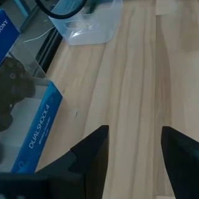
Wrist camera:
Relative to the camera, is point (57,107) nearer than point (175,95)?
No
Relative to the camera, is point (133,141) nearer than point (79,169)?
No
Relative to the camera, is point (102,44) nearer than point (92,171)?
No
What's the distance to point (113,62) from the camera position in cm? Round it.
42 cm
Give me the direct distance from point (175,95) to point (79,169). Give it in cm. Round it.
29 cm
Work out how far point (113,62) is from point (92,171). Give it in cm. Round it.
37 cm
